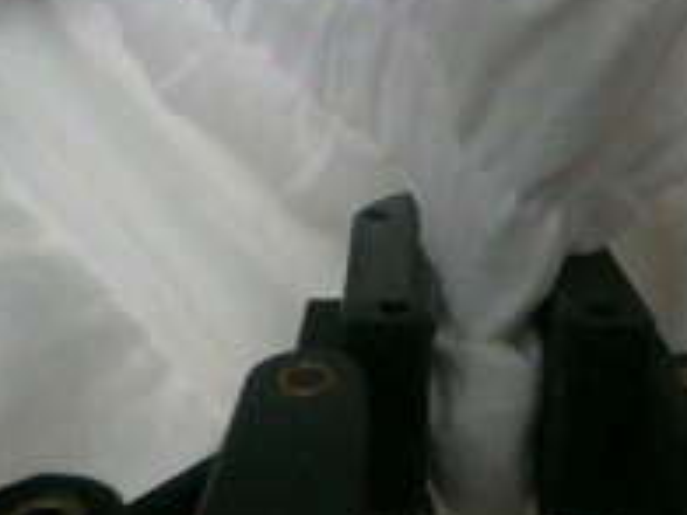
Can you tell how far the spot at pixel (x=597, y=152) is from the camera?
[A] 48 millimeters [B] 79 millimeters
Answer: B
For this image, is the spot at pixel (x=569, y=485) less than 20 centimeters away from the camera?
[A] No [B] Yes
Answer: B
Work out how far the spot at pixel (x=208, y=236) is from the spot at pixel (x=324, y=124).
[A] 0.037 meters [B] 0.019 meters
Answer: A
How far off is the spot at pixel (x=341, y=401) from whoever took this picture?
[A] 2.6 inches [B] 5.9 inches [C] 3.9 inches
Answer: A
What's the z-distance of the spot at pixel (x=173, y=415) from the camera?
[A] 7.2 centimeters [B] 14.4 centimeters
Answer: B
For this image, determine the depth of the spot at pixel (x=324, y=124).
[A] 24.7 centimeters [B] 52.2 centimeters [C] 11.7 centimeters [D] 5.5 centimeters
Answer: C
